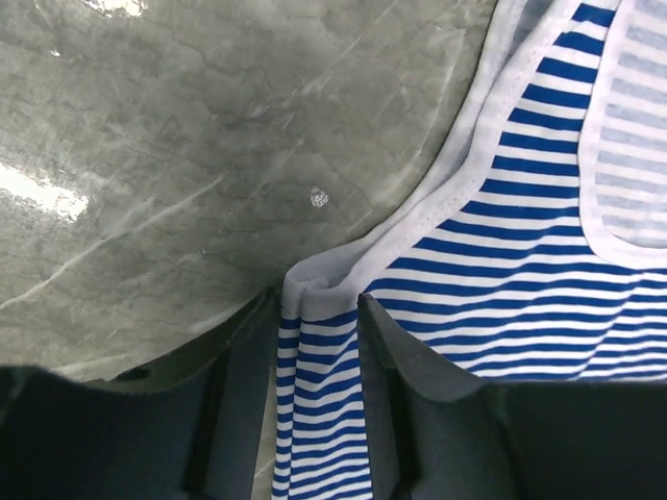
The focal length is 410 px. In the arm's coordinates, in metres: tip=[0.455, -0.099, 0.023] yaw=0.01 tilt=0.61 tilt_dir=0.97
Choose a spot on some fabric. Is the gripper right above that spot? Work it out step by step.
Fabric: pixel (519, 263)
Spot straight below the gripper: (315, 300)
Error right in the picture ~ 0.094 m
Error up in the picture ~ 0.001 m
Picture right, in the arm's axes = (cos(yaw), sin(yaw)) = (cos(0.01), sin(0.01)) = (1.000, 0.010)
Picture up, in the arm's axes = (-sin(yaw), cos(yaw)) = (-0.010, 1.000)
Move = error right * picture right + error up * picture up = 0.094 * (1.000, 0.010) + 0.001 * (-0.010, 1.000) = (0.094, 0.002) m
New position = tip + move = (0.455, -0.099) + (0.094, 0.002) = (0.549, -0.097) m
Length of the move = sqrt(0.094**2 + 0.002**2) = 0.094 m
Lined up (within 0.02 m)? 0.094 >= 0.02, so no
